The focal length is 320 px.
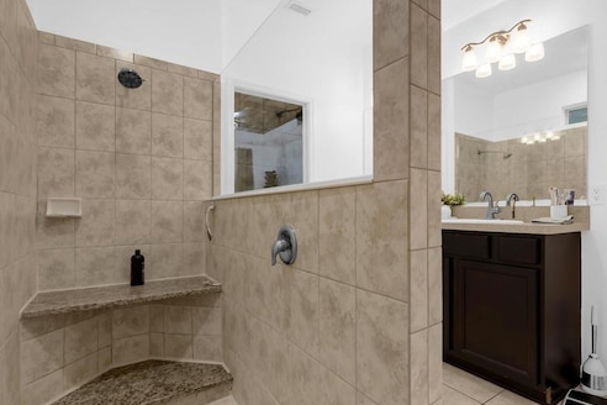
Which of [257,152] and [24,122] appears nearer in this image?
[24,122]

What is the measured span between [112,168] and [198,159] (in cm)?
51

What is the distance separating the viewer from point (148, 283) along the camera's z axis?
85.7 inches

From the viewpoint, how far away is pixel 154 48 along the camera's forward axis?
235 centimetres

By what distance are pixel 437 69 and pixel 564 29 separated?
185 centimetres

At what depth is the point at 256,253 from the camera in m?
1.57

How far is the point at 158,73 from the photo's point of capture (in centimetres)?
225

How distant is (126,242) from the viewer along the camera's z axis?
2.17 metres

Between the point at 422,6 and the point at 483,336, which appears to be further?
the point at 483,336

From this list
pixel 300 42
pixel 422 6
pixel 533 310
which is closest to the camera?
pixel 422 6

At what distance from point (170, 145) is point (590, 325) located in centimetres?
284

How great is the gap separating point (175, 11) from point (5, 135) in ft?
5.05

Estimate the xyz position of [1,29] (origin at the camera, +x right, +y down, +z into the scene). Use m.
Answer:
(-1.18, -0.68, 1.39)

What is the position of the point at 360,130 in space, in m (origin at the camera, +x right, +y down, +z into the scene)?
(0.28, -0.35, 1.54)

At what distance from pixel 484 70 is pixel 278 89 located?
157cm

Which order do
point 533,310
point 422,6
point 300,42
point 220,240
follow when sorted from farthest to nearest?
point 300,42, point 220,240, point 533,310, point 422,6

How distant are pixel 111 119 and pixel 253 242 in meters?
1.30

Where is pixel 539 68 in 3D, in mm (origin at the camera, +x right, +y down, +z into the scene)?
(1564, -882, 2005)

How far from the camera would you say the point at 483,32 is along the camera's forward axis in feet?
7.75

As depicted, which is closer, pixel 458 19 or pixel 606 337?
pixel 606 337

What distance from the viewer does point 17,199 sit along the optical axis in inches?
62.6

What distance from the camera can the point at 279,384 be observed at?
1.34 metres

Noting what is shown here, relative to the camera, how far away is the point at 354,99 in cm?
229
